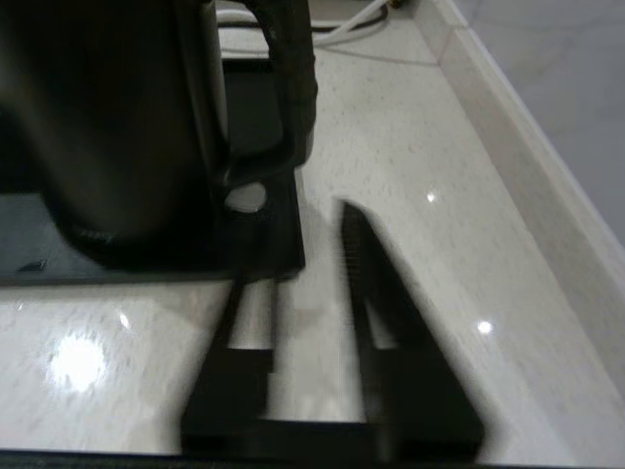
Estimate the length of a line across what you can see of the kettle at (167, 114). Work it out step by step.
Real span ≈ 14.7 cm
Endpoints: (3, 114), (315, 114)
Span in pixels = 315 − 3 = 312 px
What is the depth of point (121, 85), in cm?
18.3
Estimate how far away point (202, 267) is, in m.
0.287
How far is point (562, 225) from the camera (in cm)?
30.0
